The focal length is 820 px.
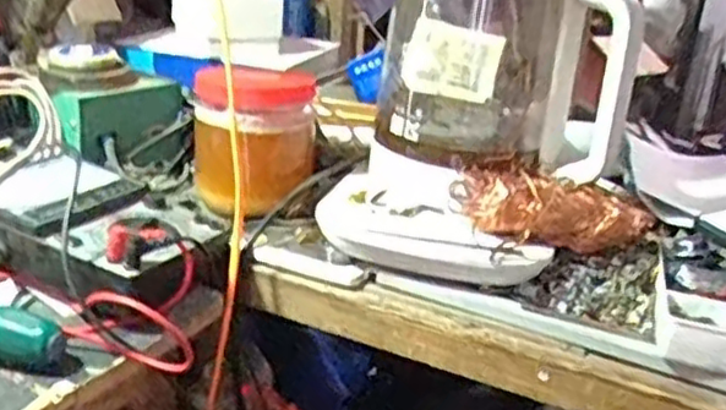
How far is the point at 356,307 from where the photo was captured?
555 mm

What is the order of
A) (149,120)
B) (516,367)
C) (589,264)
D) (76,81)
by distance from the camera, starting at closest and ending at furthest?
(516,367)
(589,264)
(76,81)
(149,120)

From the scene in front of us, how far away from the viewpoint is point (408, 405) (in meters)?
0.90

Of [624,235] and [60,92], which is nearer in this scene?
[624,235]

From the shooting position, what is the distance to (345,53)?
1132 mm

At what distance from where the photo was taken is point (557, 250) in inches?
22.23

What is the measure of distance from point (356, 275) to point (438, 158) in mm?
105

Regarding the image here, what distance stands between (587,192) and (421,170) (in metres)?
0.12

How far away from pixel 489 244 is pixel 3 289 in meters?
0.32

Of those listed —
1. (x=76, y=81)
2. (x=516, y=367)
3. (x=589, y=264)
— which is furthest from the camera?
(x=76, y=81)

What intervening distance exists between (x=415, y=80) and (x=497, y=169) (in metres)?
0.29

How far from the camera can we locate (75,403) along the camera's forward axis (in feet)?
1.49

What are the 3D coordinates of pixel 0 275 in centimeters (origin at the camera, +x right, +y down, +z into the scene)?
(-23.8, 4.7, 53.4)

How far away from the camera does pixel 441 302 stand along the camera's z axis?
1.775ft

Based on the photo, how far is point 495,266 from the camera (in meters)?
0.53

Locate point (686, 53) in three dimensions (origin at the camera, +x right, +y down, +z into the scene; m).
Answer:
(0.810, -0.380, 2.085)

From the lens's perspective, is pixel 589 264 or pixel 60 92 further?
pixel 60 92

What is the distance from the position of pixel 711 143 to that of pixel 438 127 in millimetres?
272

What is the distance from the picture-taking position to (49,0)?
0.67m

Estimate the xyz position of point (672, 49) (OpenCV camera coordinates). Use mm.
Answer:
(791, -397, 2125)

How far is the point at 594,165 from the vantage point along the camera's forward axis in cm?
57.1

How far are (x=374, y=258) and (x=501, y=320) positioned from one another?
0.10m
